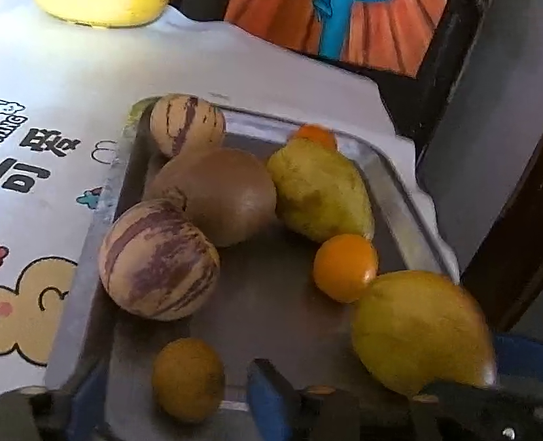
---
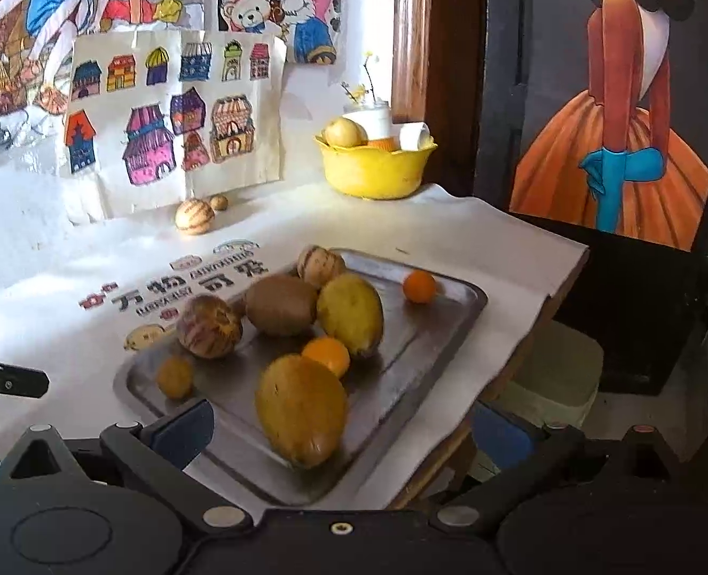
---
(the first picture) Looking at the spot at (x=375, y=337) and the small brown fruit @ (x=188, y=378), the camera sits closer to the small brown fruit @ (x=188, y=378).
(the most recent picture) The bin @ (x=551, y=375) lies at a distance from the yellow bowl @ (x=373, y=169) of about 483 mm.
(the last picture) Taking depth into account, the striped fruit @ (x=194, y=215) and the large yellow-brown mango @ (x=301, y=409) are 377 mm apart.
